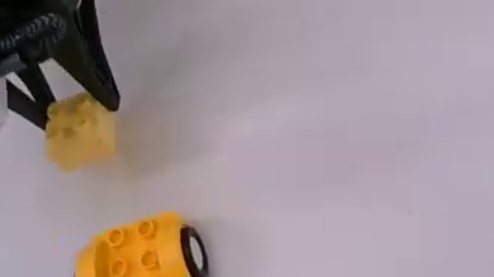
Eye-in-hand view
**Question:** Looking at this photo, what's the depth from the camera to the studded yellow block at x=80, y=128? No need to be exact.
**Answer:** 31 cm

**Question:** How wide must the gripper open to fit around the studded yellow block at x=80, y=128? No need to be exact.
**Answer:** 4 cm

